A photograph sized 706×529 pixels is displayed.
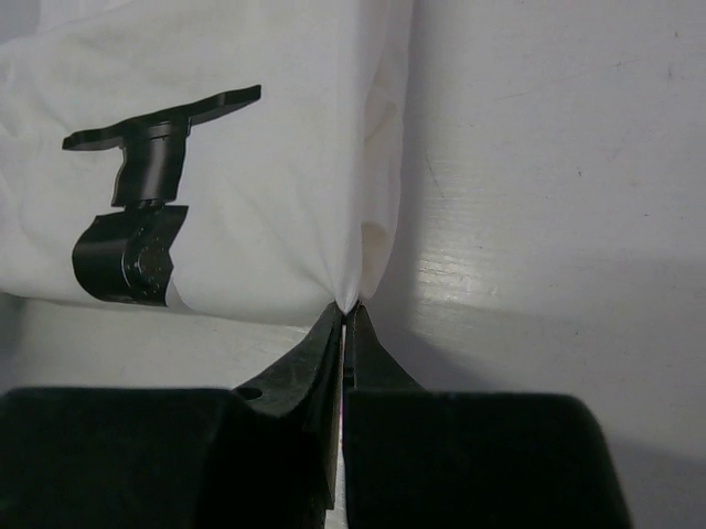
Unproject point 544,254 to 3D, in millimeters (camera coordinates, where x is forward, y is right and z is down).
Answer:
(140, 59, -3)

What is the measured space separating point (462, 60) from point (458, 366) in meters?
0.114

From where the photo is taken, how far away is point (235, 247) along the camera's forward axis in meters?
0.166

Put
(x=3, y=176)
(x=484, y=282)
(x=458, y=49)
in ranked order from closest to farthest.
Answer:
(x=484, y=282) < (x=458, y=49) < (x=3, y=176)

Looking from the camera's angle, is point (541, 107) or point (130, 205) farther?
point (130, 205)

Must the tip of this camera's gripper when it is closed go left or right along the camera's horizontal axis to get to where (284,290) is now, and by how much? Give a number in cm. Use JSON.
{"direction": "left", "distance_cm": 2.3}

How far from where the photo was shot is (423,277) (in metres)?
0.156

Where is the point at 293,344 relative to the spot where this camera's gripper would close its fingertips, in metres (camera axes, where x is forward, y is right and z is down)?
(0.025, -0.022, 0.015)

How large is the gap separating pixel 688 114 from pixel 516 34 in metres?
0.064

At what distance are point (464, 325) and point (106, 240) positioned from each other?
0.518ft

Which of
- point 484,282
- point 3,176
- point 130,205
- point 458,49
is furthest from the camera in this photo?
point 3,176

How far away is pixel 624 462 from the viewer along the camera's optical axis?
0.121 m

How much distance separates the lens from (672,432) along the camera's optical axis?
11.7 cm

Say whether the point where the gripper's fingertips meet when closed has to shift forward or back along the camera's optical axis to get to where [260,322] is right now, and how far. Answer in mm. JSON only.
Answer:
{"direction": "forward", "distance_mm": 27}

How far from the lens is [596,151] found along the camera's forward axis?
0.139 meters

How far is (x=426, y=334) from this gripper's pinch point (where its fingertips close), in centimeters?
2.9

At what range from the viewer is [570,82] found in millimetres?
147

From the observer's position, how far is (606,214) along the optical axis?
0.441ft

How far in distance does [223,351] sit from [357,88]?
0.122 meters

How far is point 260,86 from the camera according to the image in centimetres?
17.2

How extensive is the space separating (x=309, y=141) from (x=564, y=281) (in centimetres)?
9.9

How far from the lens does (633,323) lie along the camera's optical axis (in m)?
0.126

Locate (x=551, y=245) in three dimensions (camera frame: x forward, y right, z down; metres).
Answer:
(0.140, 0.061, -0.005)

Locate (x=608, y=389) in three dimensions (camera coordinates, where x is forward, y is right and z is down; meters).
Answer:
(0.126, 0.072, 0.037)

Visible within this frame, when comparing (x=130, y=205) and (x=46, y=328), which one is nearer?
(x=130, y=205)

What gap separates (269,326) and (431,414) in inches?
6.07

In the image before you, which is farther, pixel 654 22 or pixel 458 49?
pixel 458 49
